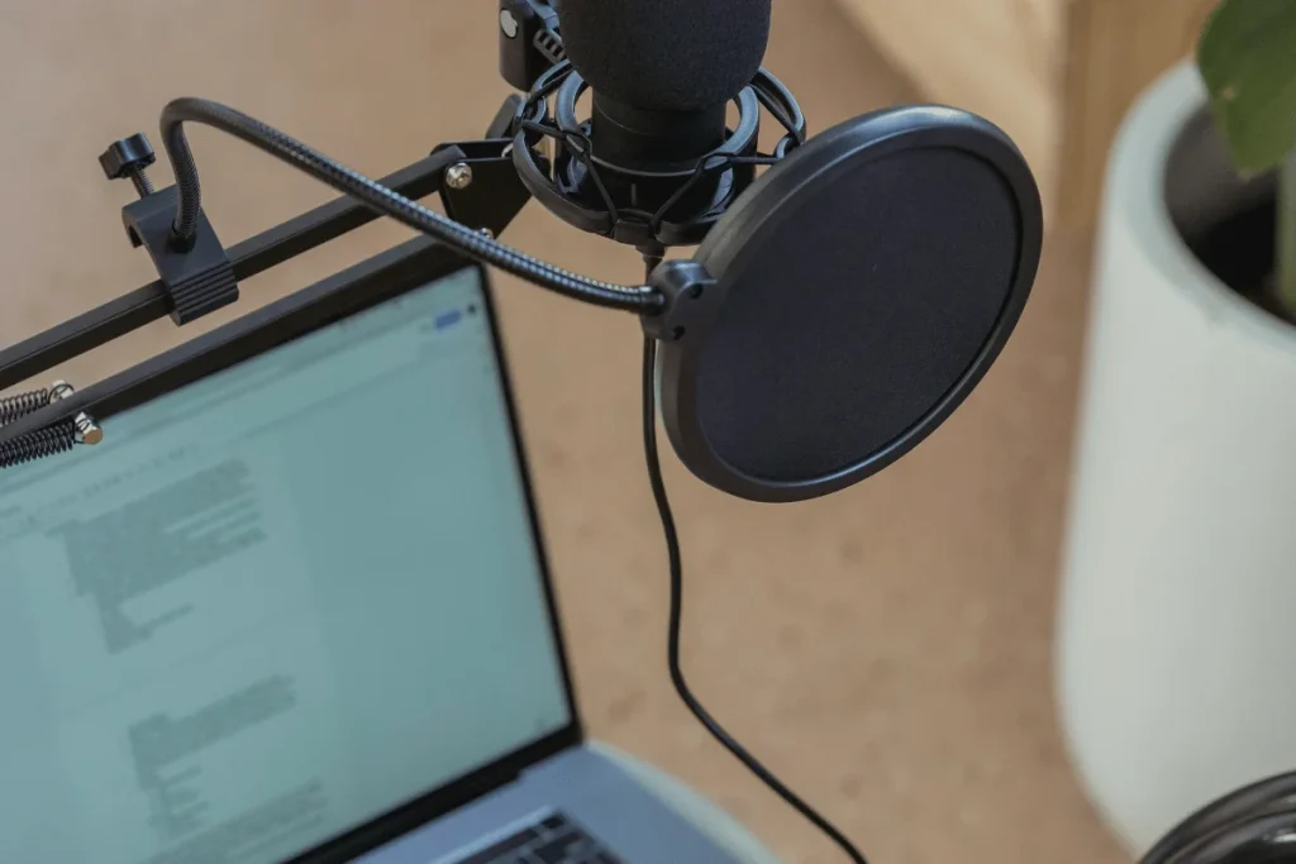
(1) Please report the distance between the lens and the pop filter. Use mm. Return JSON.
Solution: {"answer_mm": 774}
